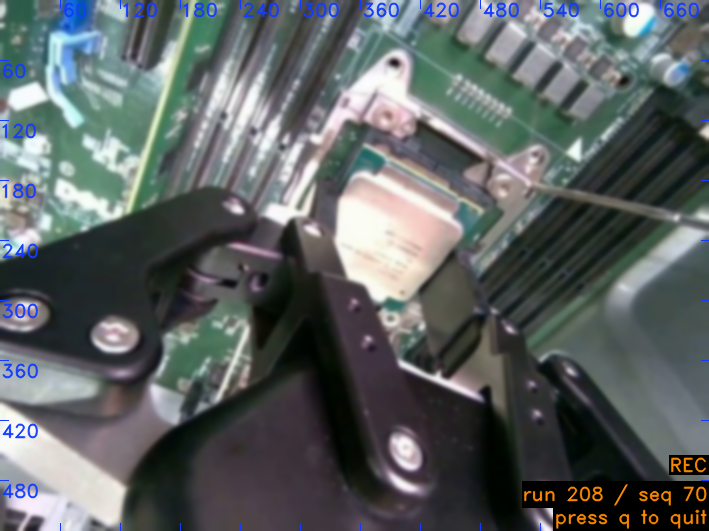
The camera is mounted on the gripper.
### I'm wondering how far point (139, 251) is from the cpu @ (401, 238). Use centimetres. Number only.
8.8

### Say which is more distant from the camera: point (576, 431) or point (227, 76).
point (227, 76)

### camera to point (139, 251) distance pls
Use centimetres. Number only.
7.7

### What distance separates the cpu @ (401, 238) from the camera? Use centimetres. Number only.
14.6

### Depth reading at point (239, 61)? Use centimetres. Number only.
13.1

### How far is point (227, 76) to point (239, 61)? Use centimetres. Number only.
0.6

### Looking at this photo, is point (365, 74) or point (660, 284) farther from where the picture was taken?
point (660, 284)

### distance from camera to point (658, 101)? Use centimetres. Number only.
13.0

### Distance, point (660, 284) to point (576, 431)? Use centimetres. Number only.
9.2

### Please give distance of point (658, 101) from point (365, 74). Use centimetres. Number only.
8.9

